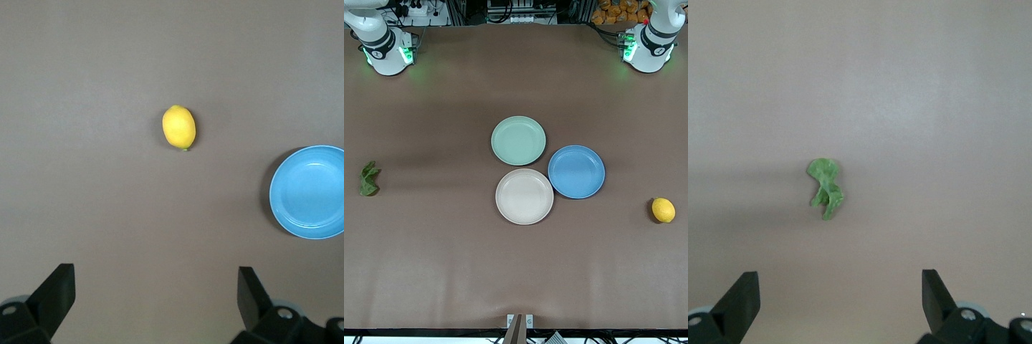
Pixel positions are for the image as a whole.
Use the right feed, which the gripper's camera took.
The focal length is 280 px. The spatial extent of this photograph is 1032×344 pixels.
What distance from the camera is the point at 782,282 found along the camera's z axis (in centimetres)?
63.5

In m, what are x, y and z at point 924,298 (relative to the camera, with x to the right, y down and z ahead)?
(0.034, 0.067, 0.147)

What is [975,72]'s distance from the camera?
577 mm

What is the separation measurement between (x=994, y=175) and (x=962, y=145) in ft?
0.33

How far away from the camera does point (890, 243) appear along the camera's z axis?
629 millimetres

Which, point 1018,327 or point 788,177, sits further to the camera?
point 788,177

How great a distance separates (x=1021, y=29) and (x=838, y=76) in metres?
0.39

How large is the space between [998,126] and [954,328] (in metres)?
0.58

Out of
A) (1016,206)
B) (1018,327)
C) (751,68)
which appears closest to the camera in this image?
(1018,327)

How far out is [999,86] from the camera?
583mm

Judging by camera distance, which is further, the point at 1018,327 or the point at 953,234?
the point at 953,234

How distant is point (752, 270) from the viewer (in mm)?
628

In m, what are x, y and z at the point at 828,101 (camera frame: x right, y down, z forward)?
(-0.067, -0.147, 0.578)

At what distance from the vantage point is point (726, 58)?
560mm

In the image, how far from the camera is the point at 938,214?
622mm

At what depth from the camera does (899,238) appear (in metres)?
0.63

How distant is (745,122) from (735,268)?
13.08 inches
